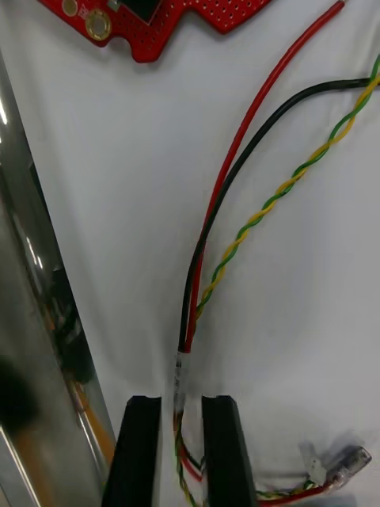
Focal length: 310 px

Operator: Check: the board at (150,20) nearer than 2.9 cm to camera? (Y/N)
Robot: N
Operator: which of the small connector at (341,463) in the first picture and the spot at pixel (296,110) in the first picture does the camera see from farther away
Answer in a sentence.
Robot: The small connector at (341,463) in the first picture is more distant.
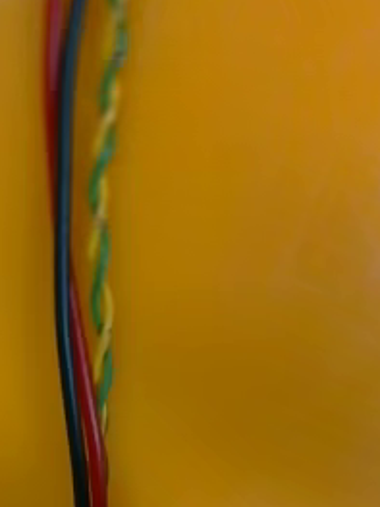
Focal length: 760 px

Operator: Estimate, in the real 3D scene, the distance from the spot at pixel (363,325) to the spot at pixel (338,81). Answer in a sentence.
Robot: I get 2.9 cm.
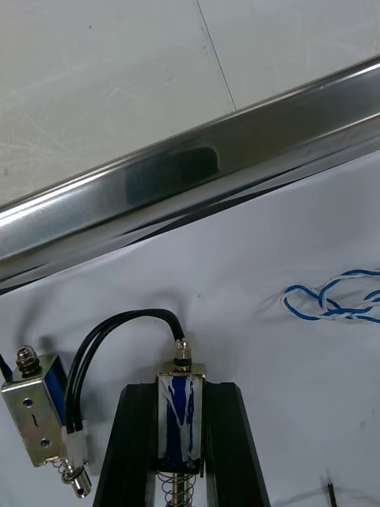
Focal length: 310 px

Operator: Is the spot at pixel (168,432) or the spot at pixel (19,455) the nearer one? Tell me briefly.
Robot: Should be the spot at pixel (168,432).
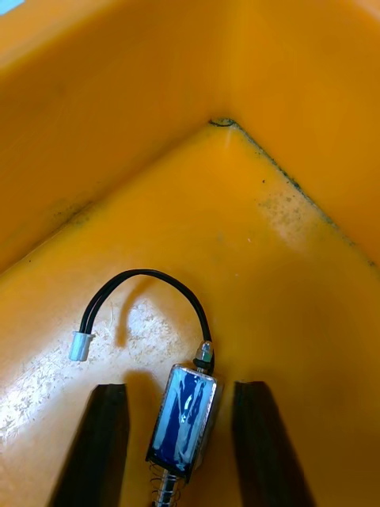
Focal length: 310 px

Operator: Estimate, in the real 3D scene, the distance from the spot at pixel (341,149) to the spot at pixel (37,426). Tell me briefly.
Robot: Straight line: 14.2 cm.
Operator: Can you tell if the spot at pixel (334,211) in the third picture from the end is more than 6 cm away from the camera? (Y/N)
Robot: Y
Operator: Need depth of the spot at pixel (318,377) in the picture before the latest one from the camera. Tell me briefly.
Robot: Estimated at 11.3 cm.
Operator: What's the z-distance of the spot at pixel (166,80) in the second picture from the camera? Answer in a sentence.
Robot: It's about 8.6 cm away.
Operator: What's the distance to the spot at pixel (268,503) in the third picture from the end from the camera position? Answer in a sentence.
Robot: It's roughly 9.9 cm from the lens.
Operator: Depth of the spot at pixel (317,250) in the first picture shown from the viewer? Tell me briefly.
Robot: 8.9 cm, roughly.
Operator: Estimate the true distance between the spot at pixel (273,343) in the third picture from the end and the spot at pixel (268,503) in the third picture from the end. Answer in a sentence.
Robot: My estimate is 2.2 cm.
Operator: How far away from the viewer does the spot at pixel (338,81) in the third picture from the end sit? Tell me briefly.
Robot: Looks like 8.9 cm.
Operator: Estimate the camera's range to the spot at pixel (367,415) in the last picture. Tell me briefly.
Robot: Maybe 10.6 cm.
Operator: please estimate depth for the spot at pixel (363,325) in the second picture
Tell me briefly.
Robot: Approximately 9.5 cm.
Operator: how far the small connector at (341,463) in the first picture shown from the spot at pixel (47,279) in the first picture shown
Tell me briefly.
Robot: Best guess: 12.2 cm.
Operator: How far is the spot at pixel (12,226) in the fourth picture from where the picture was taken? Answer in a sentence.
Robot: I'd estimate 11.1 cm.
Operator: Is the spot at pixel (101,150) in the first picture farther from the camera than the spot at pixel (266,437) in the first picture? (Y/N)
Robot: N
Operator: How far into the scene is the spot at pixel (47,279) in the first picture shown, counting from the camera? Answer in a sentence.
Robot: It's roughly 9.9 cm from the lens.
